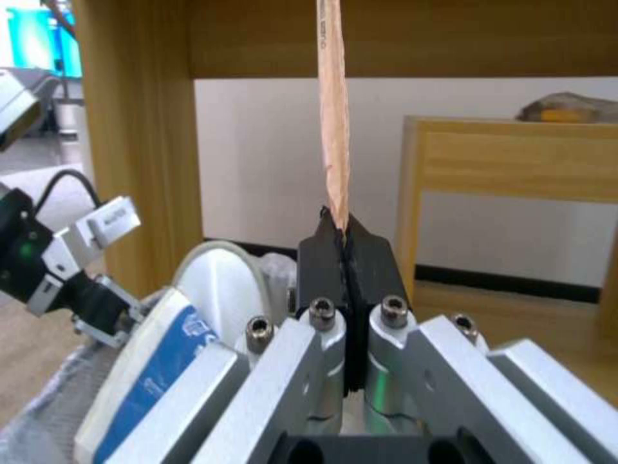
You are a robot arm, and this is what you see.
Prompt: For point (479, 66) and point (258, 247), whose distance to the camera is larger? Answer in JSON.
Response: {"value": "point (258, 247)"}

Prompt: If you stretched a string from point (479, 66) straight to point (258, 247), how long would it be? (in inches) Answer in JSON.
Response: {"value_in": 35.2}

